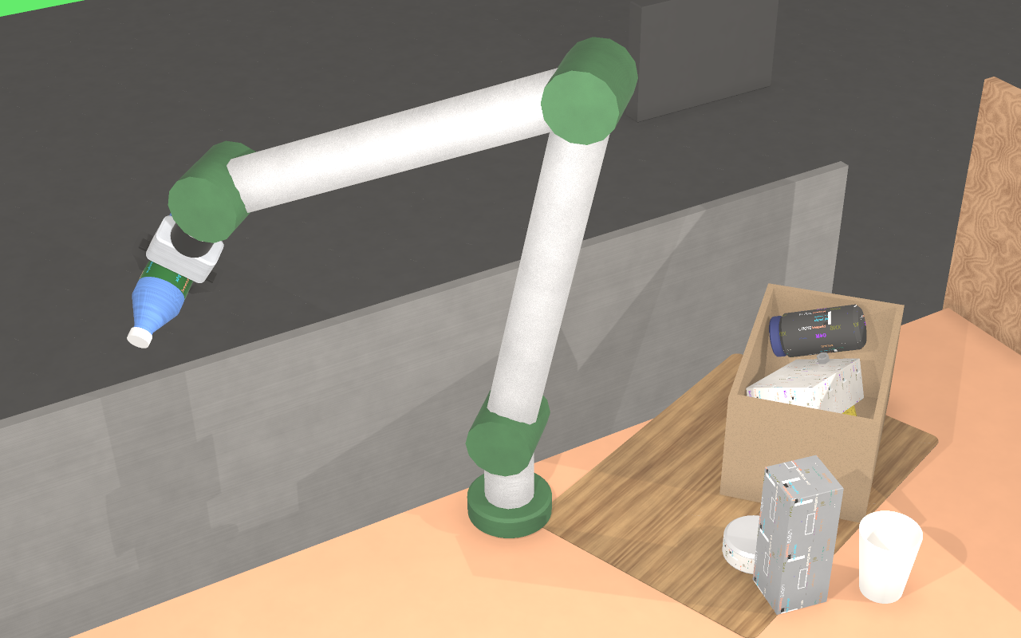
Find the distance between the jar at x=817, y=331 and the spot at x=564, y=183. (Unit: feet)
About 2.0 feet.
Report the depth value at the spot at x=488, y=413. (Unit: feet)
About 6.2 feet.
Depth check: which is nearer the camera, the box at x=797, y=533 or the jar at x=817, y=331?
The box.
